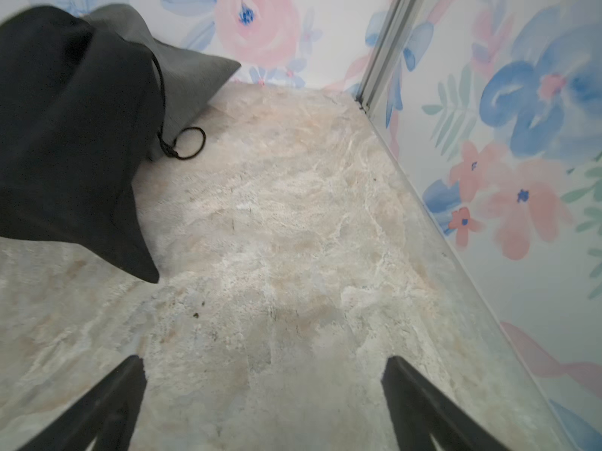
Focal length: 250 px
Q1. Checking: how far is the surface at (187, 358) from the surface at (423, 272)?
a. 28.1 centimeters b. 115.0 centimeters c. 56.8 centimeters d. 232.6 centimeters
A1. a

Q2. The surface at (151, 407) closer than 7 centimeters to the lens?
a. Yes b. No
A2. b

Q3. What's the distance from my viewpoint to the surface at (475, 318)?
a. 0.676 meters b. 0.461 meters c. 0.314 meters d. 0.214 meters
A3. c

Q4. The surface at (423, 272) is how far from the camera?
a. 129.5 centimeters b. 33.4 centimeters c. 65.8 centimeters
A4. b

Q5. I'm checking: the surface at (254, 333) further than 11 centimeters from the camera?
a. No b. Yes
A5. b

